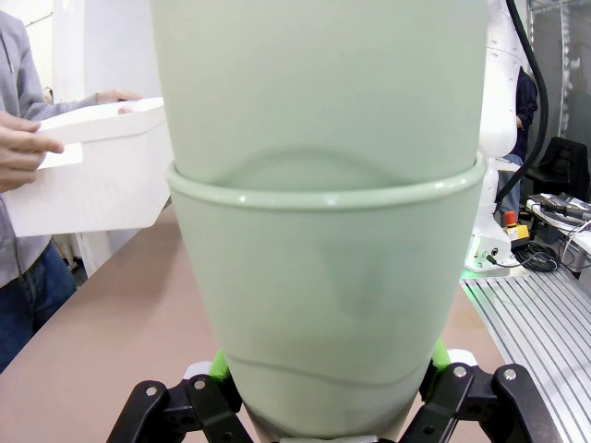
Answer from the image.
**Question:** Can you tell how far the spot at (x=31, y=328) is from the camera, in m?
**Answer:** 0.451

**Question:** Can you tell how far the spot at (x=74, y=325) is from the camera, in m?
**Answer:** 0.379

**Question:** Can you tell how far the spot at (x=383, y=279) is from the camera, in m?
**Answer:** 0.062

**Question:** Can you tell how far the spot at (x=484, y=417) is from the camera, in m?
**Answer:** 0.081

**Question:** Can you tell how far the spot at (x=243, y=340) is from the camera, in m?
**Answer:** 0.077

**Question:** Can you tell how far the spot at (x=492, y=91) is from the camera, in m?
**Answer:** 0.584

